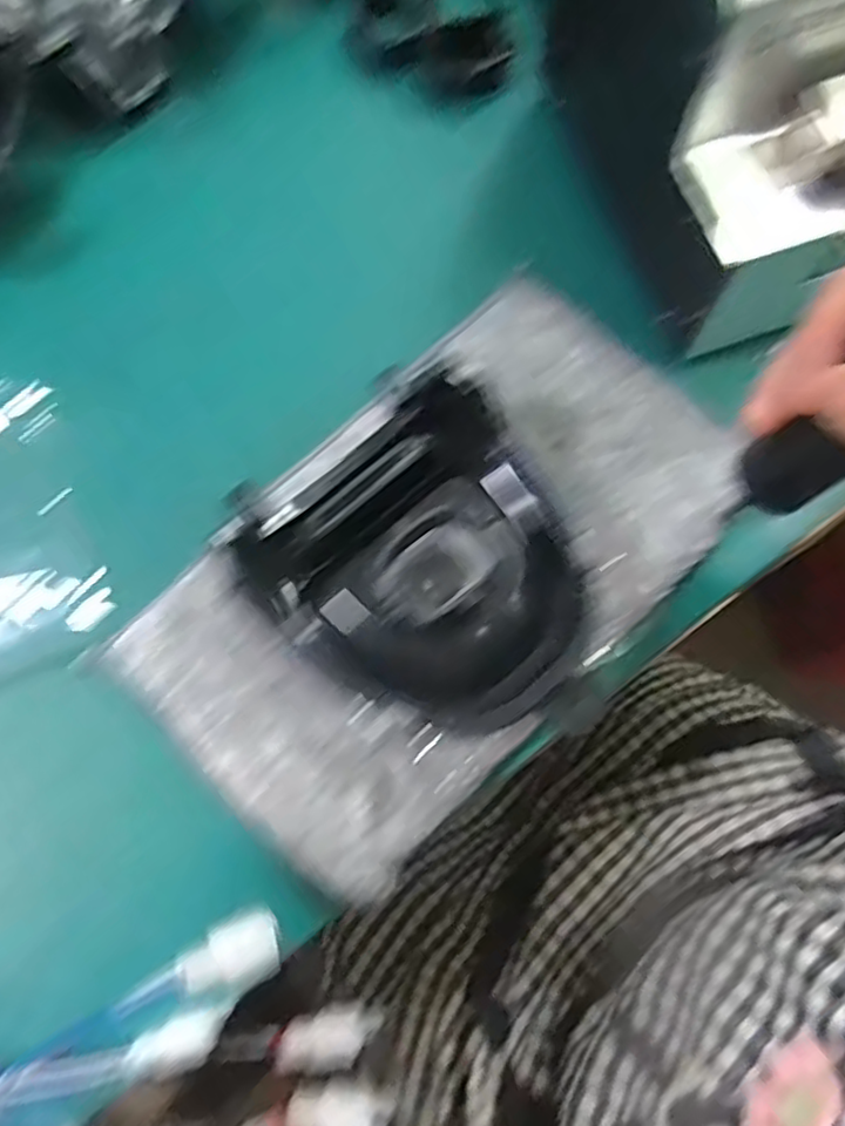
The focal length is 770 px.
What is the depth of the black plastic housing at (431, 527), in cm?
31.4
